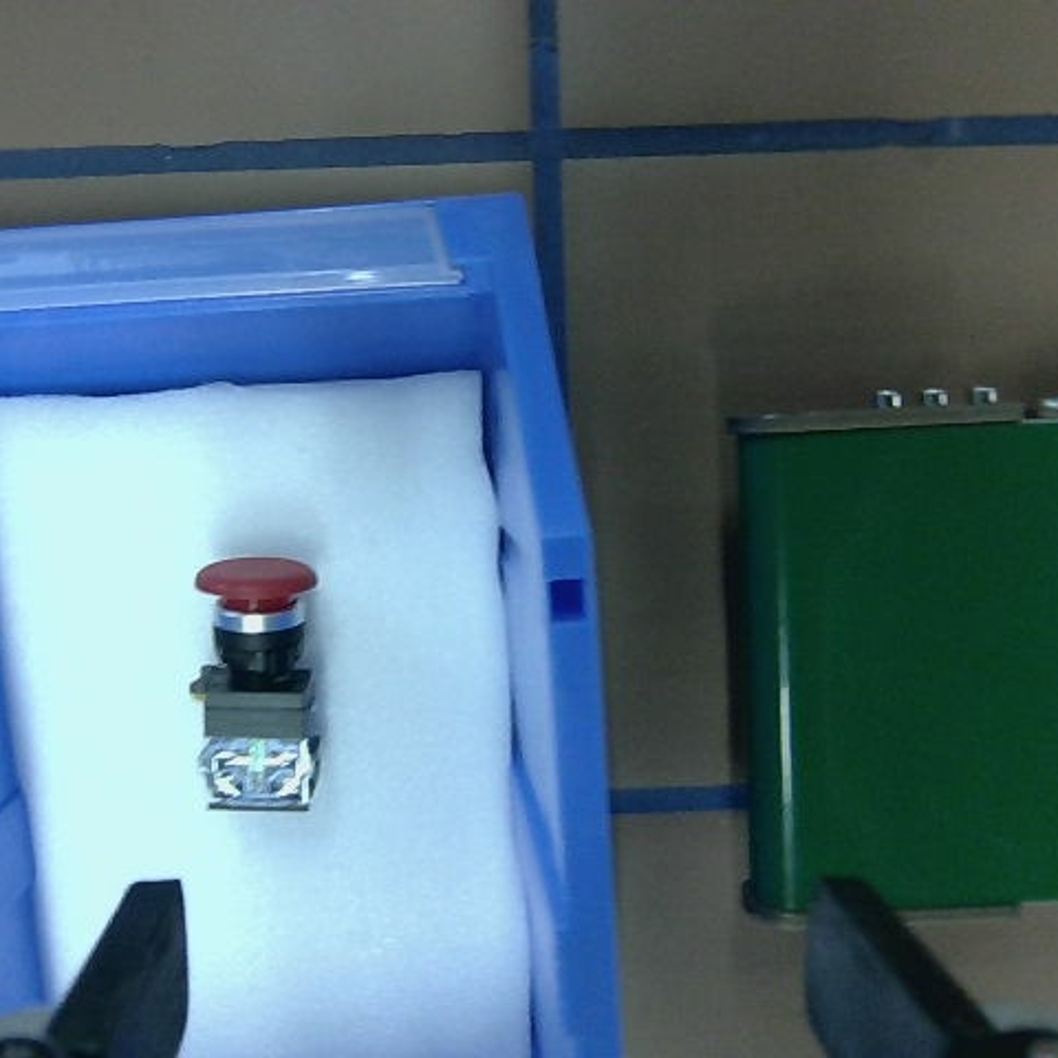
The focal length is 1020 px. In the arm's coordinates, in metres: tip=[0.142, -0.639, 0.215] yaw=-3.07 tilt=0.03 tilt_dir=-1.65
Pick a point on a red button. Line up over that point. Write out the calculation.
Red button: at (252, 585)
Where the gripper would land: (465, 658)
Offset right in the picture ≈ -0.065 m
Offset up in the picture ≈ 0.030 m
Picture right, in the arm's axes = (cos(yaw), sin(yaw)) = (cos(-3.07), sin(-3.07)) = (-0.997, -0.072)
Picture up, in the arm's axes = (-sin(yaw), cos(yaw)) = (0.072, -0.997)
Move = offset right * picture right + offset up * picture up = -0.065 * (-0.997, -0.072) + 0.030 * (0.072, -0.997) = (0.067, -0.025) m
New position = tip + move = (0.142, -0.639) + (0.067, -0.025) = (0.209, -0.664) m
Distance to move = sqrt(0.067^2 + (-0.025)^2) = 0.072 m
Lined up to begin with (within 0.02 m)? 0.072 >= 0.02, so no
